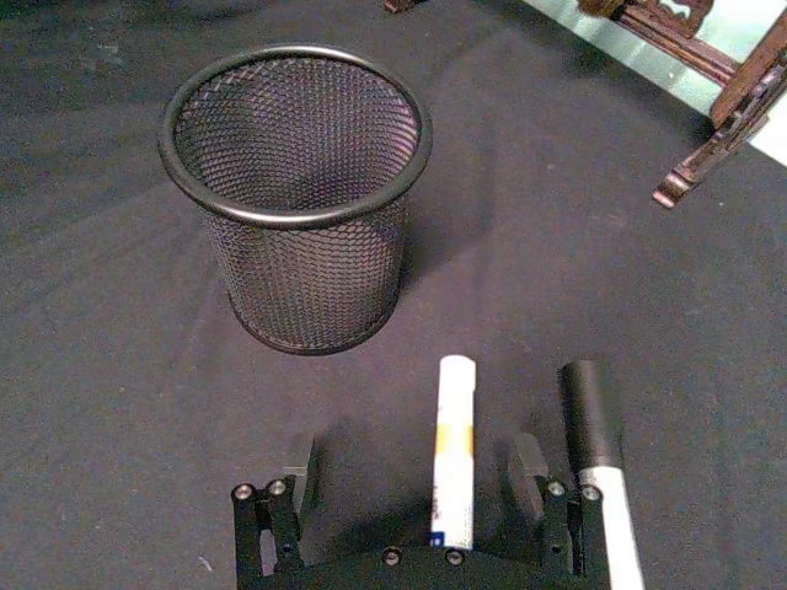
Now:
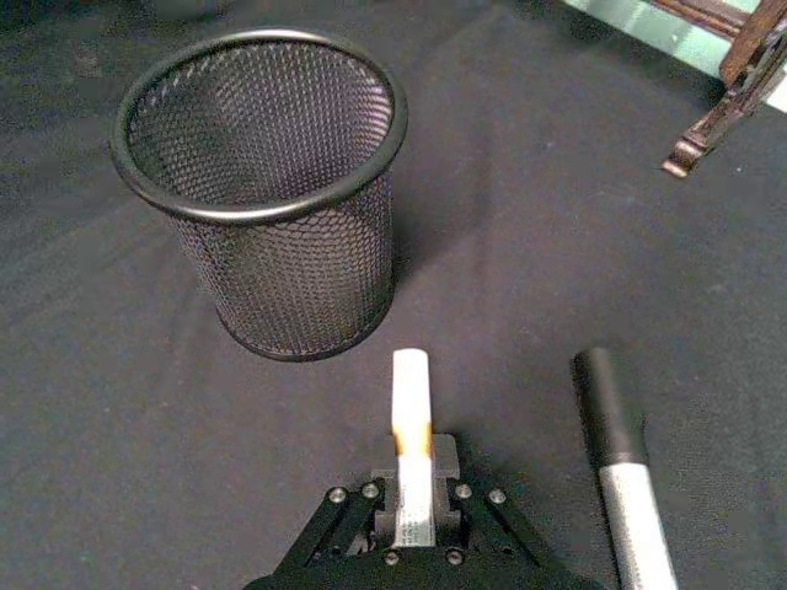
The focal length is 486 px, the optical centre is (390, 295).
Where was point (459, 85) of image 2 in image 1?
[468, 103]
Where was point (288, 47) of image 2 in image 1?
[322, 63]
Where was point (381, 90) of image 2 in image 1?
[408, 111]
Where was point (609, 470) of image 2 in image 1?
[588, 472]
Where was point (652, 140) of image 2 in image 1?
[644, 171]
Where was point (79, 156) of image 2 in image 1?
[99, 142]
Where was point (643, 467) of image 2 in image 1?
[619, 471]
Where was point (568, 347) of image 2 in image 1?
[557, 358]
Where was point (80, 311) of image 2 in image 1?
[98, 293]
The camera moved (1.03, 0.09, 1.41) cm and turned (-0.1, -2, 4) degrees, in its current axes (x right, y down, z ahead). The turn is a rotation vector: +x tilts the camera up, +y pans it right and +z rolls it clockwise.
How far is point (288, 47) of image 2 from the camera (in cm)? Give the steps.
Match in image 1: (322, 63)
Lens distortion: small
With the camera's turn undone = (322, 63) rotated by (0.1, 2, -4) degrees = (323, 68)
Shift in x = 323 - 288 = 35 px
Pixels from centre = 323 - 390 = -67 px
Depth = (focal length * move right - pixels from centre * move ahead) / shift = (486 * 1.03 - (-67) * 1.41) / 35 = (500.58 - (-94.47)) / 35 = 595.05 / 35 = 17.0 cm
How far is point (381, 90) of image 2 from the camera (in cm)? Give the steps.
Match in image 1: (408, 111)
Lens distortion: small
With the camera's turn undone = (408, 111) rotated by (0.1, 2, -4) degrees = (412, 108)
Shift in x = 412 - 381 = 31 px
Pixels from centre = 412 - 390 = 22 px
Depth = (focal length * move right - pixels from centre * move ahead) / shift = (486 * 1.03 - 22 * 1.41) / 31 = (500.58 - 31.02) / 31 = 469.56 / 31 = 15.1 cm
